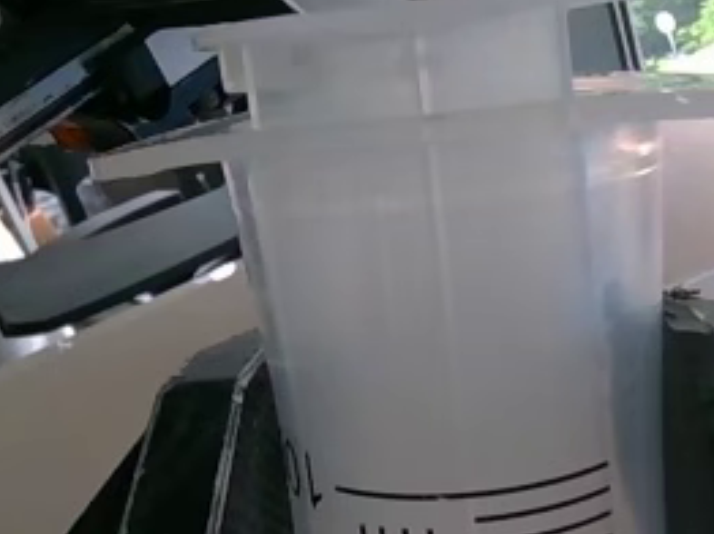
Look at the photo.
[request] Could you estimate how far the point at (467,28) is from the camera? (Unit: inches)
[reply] ~3.1 inches
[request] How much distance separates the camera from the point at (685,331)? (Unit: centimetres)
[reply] ~8.5 centimetres
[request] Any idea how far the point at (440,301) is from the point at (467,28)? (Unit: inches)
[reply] ~0.8 inches
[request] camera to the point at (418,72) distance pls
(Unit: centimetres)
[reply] ~7.9 centimetres
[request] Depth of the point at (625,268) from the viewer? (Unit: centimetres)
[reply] ~8.3 centimetres
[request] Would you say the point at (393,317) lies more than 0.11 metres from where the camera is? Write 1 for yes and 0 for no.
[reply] 0
